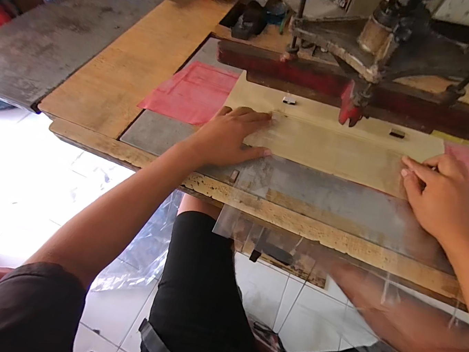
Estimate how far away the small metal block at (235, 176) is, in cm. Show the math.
Edge pixels: (237, 170), (231, 181)
Real span ≈ 2.4 cm
Span in the image = sqrt((237 - 231)^2 + (181 - 170)^2) = 13 px
Focal length ≈ 220 px
Depth = focal length * real span / span in the image = 220 * 2.4 / 13 = 40.6 cm
